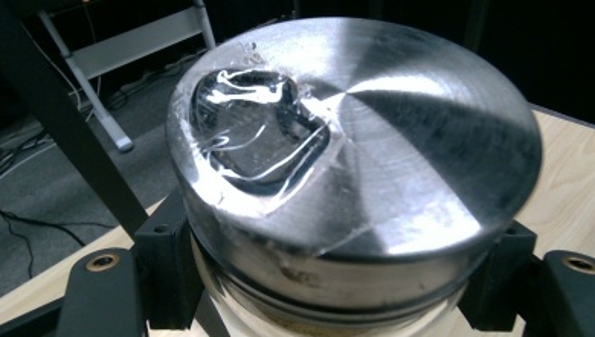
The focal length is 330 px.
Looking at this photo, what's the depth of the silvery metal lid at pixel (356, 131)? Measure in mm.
60 millimeters from the camera.
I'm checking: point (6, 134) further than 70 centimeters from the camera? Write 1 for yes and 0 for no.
1
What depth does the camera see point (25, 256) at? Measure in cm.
Somewhere near 116.1 centimeters.
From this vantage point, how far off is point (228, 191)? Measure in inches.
2.1 inches, roughly.
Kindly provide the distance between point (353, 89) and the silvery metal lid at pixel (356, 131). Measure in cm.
It comes to 1.1 centimeters.
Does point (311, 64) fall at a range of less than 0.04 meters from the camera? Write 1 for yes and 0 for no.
0
